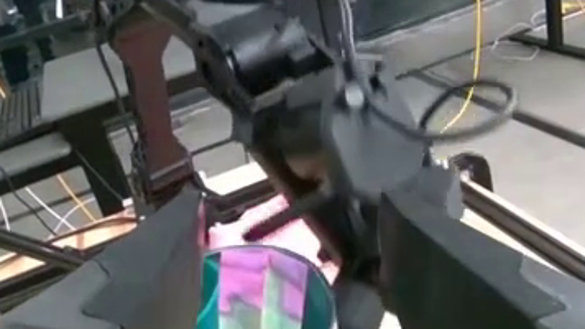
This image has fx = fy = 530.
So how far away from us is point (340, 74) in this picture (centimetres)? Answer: ~35.3 cm.
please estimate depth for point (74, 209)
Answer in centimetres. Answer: ~299.0 cm.
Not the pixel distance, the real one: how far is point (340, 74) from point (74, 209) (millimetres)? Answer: ~2949 mm.
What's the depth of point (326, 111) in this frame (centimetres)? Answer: ~33.9 cm.
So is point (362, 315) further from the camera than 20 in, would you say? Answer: No.
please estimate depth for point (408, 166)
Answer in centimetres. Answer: ~35.3 cm.
